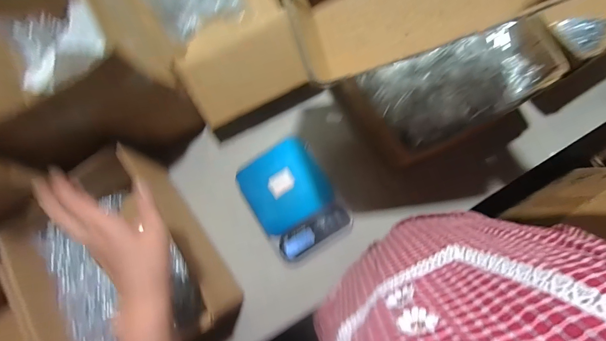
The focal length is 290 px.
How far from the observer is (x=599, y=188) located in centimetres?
54.0

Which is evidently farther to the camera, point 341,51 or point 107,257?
point 341,51

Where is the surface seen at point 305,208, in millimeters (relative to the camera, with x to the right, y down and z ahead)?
(4, 66, 506)

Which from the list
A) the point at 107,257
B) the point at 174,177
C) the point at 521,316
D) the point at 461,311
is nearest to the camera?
the point at 521,316

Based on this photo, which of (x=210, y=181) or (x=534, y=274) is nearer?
(x=534, y=274)

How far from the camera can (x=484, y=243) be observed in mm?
267

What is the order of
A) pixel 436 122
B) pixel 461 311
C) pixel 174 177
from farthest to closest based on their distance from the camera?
pixel 174 177
pixel 436 122
pixel 461 311

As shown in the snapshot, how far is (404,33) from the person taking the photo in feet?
1.061

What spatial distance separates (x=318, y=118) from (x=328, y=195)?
153 mm

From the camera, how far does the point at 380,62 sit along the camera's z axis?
0.338 metres

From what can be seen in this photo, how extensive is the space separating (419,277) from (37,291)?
55.5 cm

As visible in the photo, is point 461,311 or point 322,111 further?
point 322,111

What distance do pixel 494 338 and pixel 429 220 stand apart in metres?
0.248

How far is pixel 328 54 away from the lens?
1.125 ft

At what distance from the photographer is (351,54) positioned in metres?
0.341

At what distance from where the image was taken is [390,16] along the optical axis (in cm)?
32.5

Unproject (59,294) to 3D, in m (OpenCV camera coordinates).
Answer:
(-0.395, 0.200, 0.470)

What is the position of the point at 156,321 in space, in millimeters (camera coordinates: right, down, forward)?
(-143, 147, 282)

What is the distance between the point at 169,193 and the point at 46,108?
0.647 feet

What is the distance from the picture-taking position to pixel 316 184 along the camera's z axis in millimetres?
505

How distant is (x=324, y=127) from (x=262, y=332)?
381 millimetres

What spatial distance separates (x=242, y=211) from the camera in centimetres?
54.1

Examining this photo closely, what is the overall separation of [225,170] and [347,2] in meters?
0.361
